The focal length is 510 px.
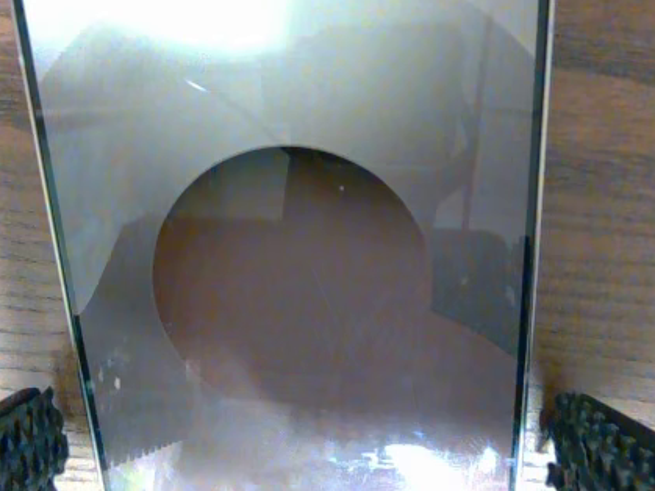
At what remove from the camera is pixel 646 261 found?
9.0 cm

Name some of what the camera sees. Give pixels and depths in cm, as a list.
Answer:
- phone (286,241): 8.9 cm

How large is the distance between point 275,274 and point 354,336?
0.061 feet

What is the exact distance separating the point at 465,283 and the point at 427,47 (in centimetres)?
4.1

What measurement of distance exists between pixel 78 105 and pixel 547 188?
7.9 cm

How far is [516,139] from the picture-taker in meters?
0.084

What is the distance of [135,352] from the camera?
9.5 cm

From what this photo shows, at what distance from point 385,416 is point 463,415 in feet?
0.049

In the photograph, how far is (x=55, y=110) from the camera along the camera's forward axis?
3.25 inches

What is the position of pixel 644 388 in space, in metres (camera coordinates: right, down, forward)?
(0.060, 0.027, 0.097)

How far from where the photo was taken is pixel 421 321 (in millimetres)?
93

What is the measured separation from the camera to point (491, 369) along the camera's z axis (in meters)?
0.096

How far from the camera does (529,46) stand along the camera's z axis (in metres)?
0.080

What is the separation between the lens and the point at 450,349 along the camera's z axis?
9.5 cm

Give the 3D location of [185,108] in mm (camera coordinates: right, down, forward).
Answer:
(-23, -22, 82)
